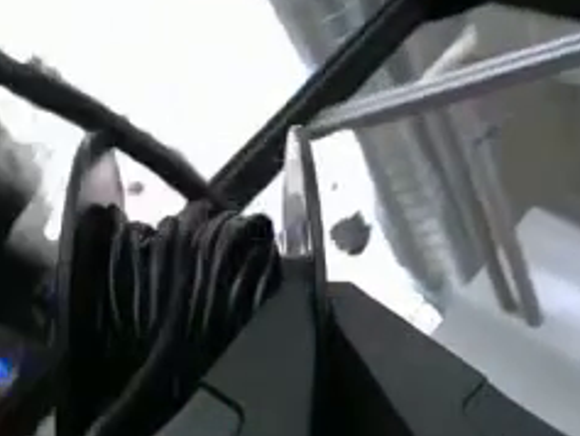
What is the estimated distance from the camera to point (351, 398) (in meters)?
0.08

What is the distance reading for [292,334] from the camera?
0.284ft

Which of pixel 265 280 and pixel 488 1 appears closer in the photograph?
pixel 265 280

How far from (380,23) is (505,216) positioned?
2696 mm

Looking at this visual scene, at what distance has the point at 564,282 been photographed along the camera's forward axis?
3705 mm

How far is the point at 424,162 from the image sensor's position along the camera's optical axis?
372.7 centimetres

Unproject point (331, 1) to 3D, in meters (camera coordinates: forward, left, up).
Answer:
(3.079, -0.158, 0.848)

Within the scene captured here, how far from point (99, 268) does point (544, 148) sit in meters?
3.64

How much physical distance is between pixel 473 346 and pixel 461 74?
3193mm

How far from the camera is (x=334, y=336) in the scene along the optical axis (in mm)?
89

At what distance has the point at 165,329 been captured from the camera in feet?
0.38

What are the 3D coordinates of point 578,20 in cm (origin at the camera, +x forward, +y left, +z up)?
(69.1, -24.7, 17.0)

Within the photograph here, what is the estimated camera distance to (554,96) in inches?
129.13

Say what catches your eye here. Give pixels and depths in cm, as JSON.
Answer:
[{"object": "small black reel", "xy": [177, 282], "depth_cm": 11.9}]

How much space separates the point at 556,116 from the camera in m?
3.36

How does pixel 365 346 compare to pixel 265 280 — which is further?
pixel 265 280
